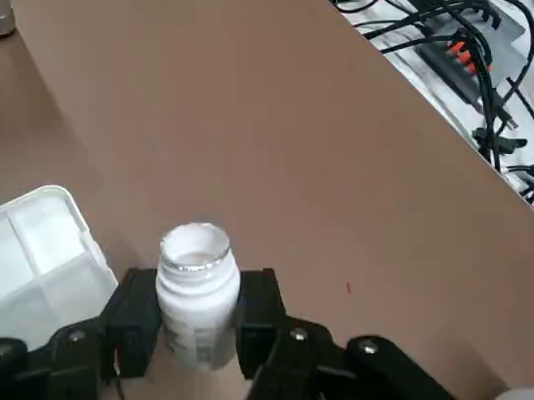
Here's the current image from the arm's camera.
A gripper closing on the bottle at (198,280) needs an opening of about 2.6 centimeters.
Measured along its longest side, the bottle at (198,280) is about 5.2 centimeters.
